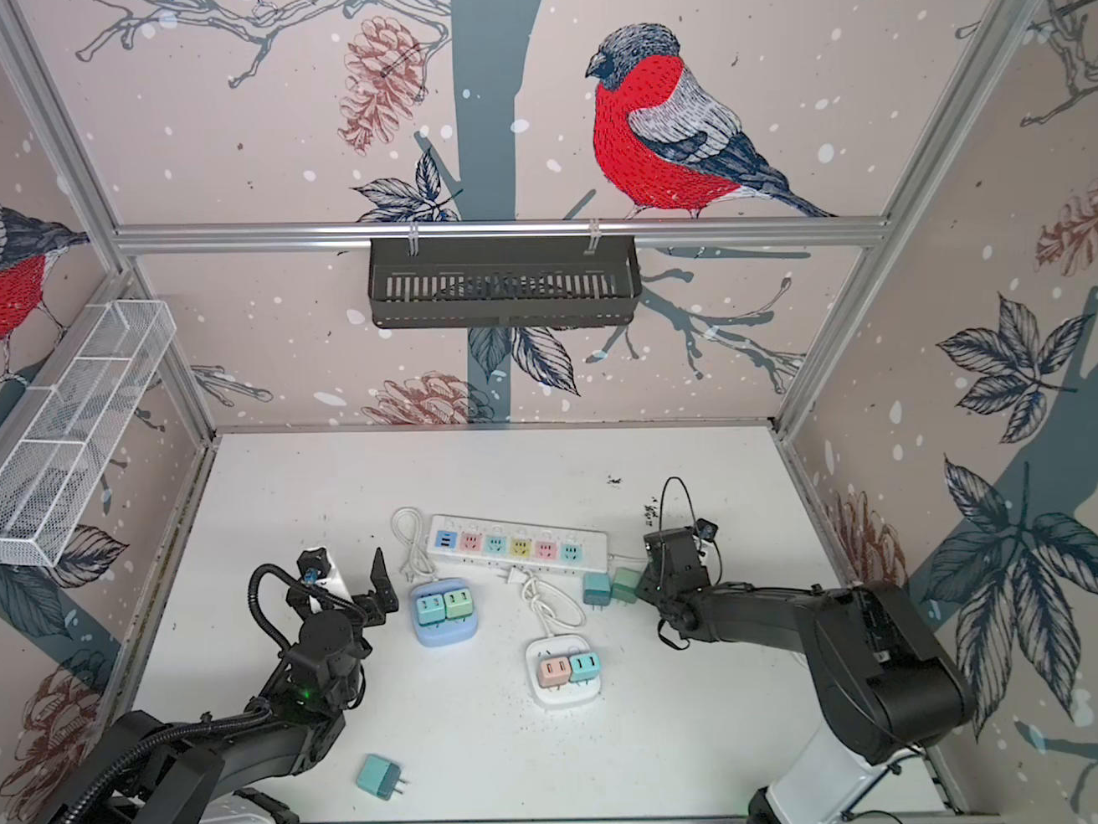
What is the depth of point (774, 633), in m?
0.595
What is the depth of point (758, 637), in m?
0.624
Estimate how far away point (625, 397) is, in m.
1.227
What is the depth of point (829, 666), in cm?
49.7
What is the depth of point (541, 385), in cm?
121.0
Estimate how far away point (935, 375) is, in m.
0.825
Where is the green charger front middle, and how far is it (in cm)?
(455, 604), 90.4 cm
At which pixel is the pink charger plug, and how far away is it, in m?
(553, 672), 0.830 m
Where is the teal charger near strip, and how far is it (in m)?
(597, 589), 0.970 m
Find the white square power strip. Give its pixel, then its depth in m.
(562, 668), 0.832 m
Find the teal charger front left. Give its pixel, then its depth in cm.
(430, 608), 89.4 cm
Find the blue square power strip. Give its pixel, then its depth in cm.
(459, 632), 93.1 cm
